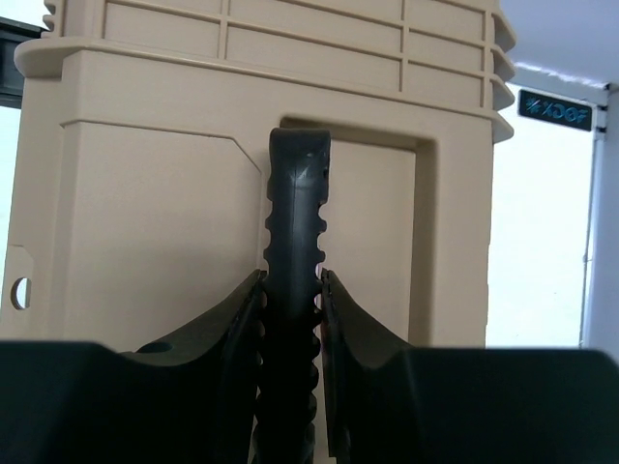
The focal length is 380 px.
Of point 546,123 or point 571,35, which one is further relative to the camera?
point 546,123

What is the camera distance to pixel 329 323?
96 millimetres

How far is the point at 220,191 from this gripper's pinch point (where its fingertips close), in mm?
52

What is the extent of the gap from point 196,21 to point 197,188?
74 mm

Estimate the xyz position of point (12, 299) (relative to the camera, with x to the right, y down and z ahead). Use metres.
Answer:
(-0.141, 0.029, 0.177)

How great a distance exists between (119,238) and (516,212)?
0.440 metres

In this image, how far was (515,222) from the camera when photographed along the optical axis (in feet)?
1.469

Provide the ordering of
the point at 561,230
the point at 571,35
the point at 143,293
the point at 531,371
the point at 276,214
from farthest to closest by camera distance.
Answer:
the point at 561,230 → the point at 571,35 → the point at 143,293 → the point at 276,214 → the point at 531,371

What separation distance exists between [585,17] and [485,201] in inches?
12.86

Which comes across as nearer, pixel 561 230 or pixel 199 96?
pixel 199 96

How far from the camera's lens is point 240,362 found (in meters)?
0.087

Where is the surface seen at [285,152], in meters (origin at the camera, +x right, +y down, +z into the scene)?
(-0.007, -0.027, 0.119)

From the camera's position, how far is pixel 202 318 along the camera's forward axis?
0.095 meters

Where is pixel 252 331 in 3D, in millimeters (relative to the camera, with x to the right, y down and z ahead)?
(-16, 26, 106)

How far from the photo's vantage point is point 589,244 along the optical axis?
0.475 m

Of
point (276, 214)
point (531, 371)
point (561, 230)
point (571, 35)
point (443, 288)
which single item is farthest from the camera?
point (561, 230)

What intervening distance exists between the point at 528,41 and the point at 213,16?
1.340 feet

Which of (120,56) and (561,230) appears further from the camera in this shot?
(561,230)

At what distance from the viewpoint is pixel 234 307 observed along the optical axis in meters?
0.102

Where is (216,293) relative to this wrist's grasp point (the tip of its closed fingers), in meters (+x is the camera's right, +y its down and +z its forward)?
(-0.033, 0.007, 0.012)

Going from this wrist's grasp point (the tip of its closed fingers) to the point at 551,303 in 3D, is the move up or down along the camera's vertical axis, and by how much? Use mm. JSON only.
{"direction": "down", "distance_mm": 63}

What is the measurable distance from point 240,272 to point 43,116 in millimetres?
115

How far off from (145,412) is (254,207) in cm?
12.9

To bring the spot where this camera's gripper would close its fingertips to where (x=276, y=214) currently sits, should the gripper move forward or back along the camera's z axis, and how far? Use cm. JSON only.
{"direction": "back", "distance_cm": 3.1}

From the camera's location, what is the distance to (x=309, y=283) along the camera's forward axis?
117 mm

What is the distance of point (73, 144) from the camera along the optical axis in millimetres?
154

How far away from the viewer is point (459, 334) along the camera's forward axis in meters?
0.203
